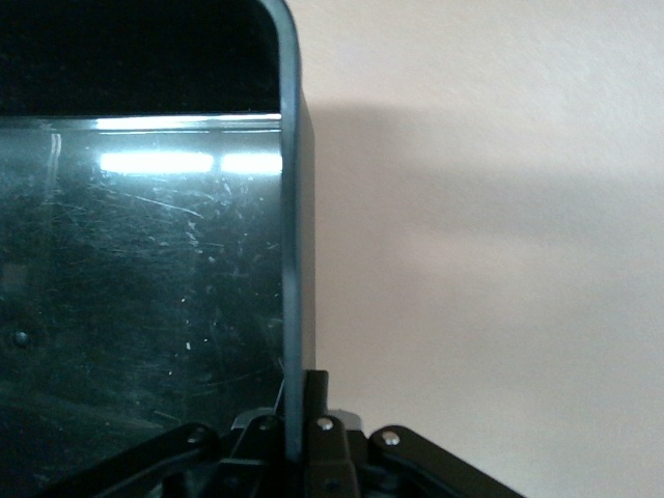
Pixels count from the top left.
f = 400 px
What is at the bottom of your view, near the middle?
Black gripper fingers
How far is the surface at (575,410) from me, looking through this camera? A rough figure will do.
23 cm
From where this photo was taken, how far away is the point @ (291,260)? A rough figure will do.
10 cm
What's the length of the vector from the point @ (291,260) to the surface at (619,351)? A rough figure will do.
21 cm
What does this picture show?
A black gripper is closed around the edge of a dark, scratched bin-like container that sits against a plain pale surface.
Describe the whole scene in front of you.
The left side is filled by a dark, shiny container with a scratched interior and bright light reflections. My black gripper fingers are at the bottom, on either side of the container's rim. The right side is a plain beige surface with soft shadows on it.
Tell me if the surface at (48,438) is farther away than the surface at (391,111). (Y/N)
Y
